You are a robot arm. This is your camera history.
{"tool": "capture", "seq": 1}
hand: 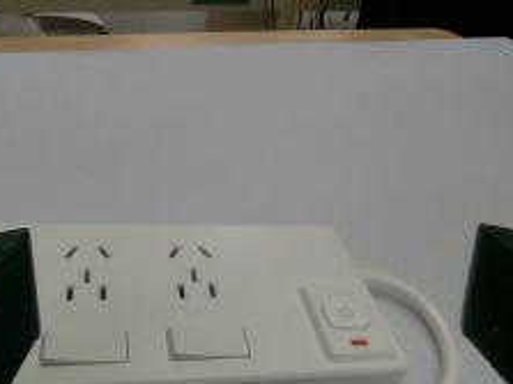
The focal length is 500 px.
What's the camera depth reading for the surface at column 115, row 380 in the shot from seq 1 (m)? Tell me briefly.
Looks like 0.160 meters.
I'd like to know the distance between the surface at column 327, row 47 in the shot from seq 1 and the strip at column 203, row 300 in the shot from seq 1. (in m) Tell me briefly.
Looks like 0.444 meters.
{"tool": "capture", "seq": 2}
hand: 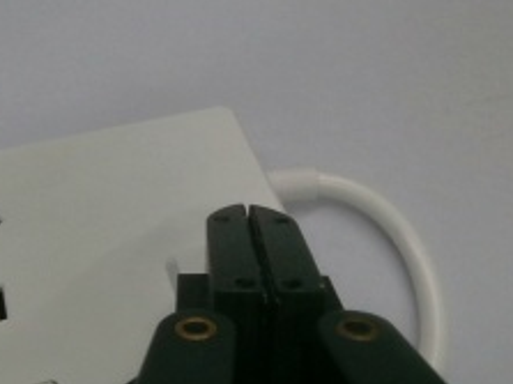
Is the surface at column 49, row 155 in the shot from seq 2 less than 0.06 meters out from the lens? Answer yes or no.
No
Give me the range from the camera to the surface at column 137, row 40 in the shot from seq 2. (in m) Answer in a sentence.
The surface at column 137, row 40 in the shot from seq 2 sits about 0.193 meters away.
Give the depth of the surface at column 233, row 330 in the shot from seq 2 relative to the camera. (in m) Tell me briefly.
0.071 meters from the camera.
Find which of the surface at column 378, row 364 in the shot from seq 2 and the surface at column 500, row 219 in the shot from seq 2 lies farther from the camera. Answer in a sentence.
The surface at column 500, row 219 in the shot from seq 2 is more distant.
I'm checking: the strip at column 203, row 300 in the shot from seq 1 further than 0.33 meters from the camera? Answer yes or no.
No
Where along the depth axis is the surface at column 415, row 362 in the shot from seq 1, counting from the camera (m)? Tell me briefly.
Roughly 0.228 meters from the viewpoint.
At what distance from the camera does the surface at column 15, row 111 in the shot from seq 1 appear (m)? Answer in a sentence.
The camera is 0.343 meters from the surface at column 15, row 111 in the shot from seq 1.
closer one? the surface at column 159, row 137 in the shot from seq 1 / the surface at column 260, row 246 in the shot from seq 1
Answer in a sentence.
The surface at column 260, row 246 in the shot from seq 1 sits closer.
